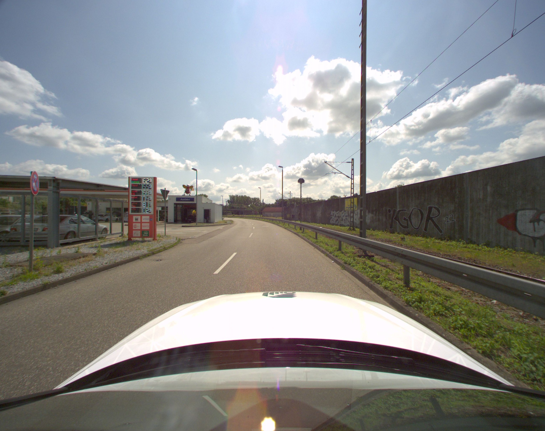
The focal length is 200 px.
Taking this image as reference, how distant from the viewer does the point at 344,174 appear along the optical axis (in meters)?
21.7

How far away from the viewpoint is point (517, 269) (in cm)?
640

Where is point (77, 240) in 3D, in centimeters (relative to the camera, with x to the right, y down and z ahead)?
(-949, 122, 972)

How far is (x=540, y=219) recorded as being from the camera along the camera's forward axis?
846 cm

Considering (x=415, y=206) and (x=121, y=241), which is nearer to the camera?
(x=121, y=241)

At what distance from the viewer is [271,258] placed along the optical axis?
712cm

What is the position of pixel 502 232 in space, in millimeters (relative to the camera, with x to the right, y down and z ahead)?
(10943, 864, 9855)

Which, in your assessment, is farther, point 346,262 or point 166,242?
point 166,242

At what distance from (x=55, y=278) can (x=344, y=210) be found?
27565mm

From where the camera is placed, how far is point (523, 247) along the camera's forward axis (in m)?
9.02

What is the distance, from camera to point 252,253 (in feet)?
26.8

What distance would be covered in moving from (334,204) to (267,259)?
26123 millimetres

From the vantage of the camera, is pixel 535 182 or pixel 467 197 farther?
pixel 467 197

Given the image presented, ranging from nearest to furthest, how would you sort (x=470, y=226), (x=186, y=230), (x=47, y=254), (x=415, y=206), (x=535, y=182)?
(x=47, y=254)
(x=535, y=182)
(x=470, y=226)
(x=415, y=206)
(x=186, y=230)

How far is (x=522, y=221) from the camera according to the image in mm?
9075

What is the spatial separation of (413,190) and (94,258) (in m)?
19.2

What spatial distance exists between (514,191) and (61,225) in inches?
806

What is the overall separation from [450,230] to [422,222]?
2.22 meters

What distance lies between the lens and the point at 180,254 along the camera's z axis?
8.20 metres

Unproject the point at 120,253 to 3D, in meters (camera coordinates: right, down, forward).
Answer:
(-6.02, 1.49, 7.86)

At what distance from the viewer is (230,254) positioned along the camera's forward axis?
7.90 meters

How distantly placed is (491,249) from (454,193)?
4.01 metres

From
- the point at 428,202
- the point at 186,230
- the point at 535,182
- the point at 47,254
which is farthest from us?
the point at 186,230
